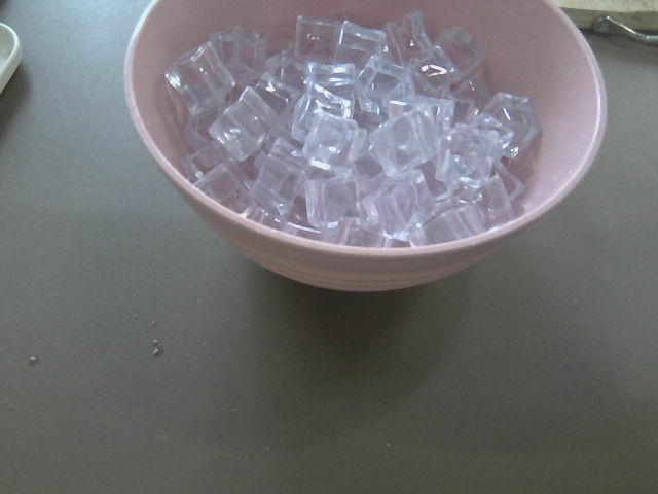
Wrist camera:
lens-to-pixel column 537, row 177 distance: 22.0 centimeters.
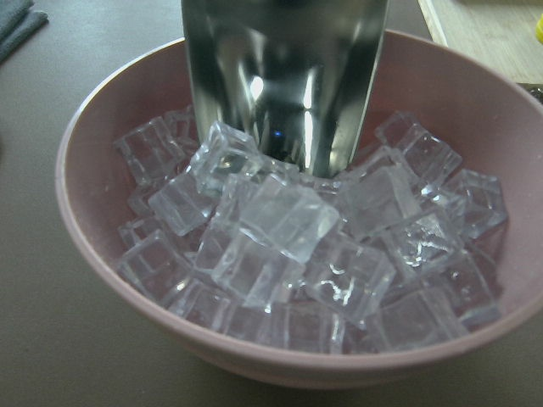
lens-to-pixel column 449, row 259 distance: 15.3 centimeters.
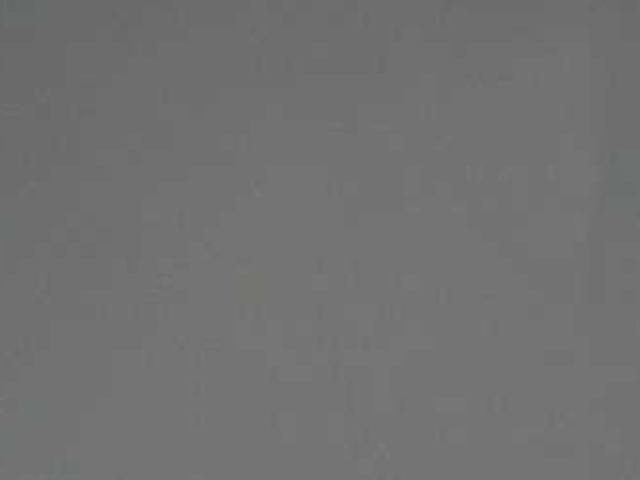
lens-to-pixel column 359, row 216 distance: 28.9 centimeters.
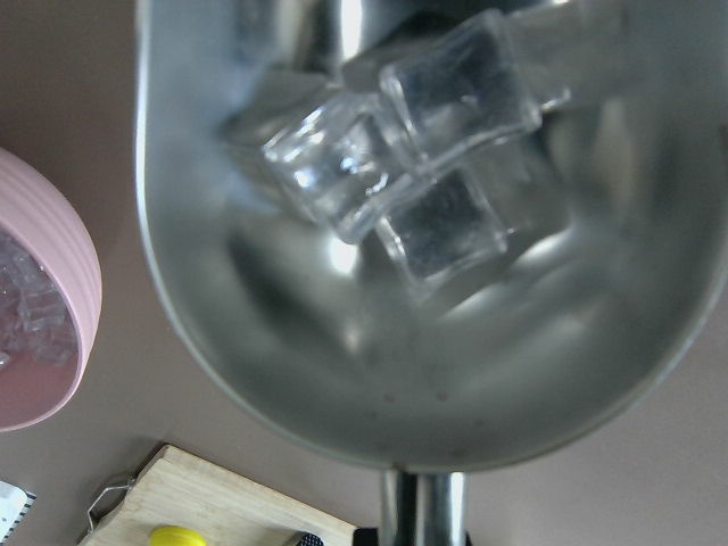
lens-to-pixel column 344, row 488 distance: 51.4 centimeters.
